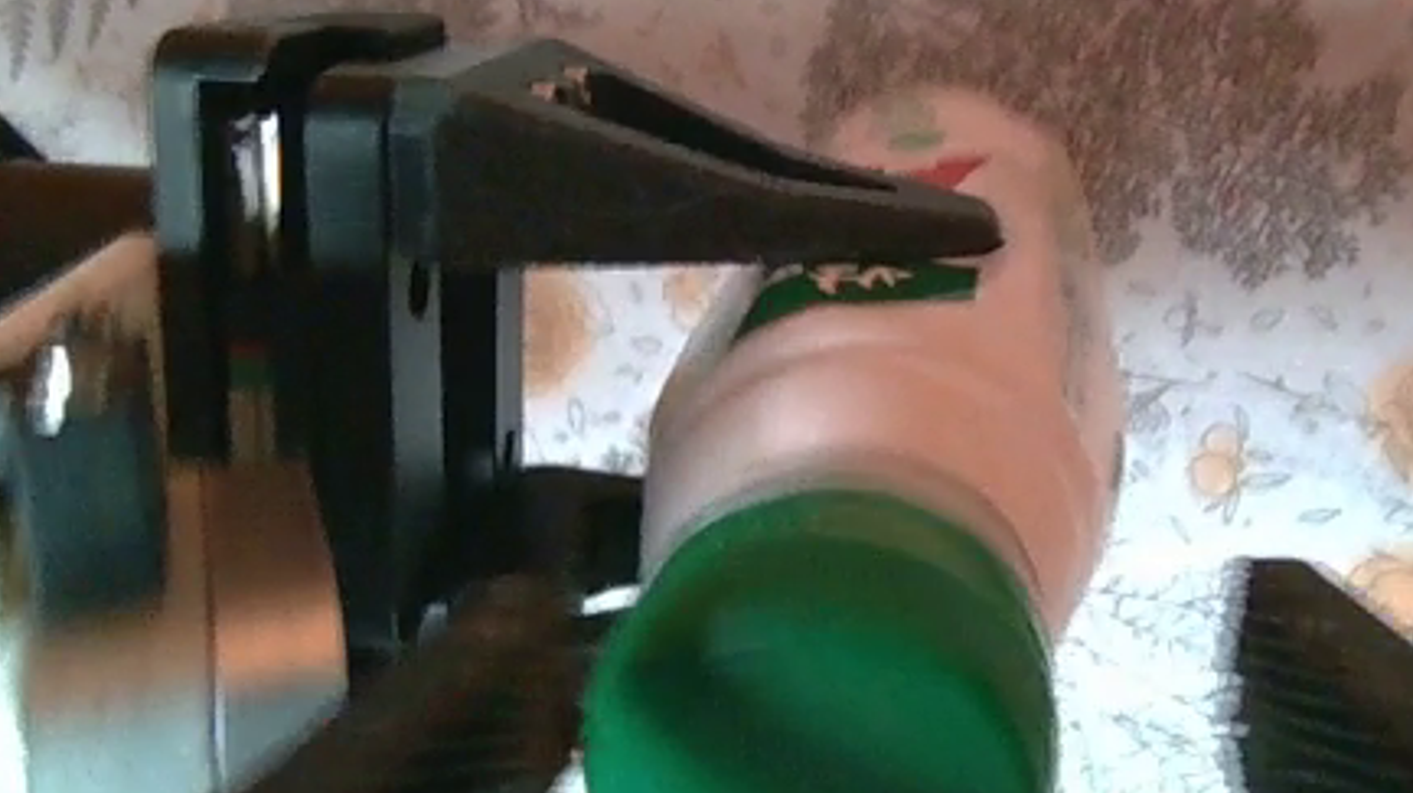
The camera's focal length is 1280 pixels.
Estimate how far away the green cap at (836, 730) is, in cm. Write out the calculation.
Physical size ≈ 3.7 cm
Endpoints: (585, 730), (1052, 730)
Size in the image = 1052 - 585 = 467 px
Distance = focal length × physical size / size in the image = 1280 × 3.7 / 467 = 10.1 cm
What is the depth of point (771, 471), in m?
0.12
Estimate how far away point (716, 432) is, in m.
0.14
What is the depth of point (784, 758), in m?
0.10
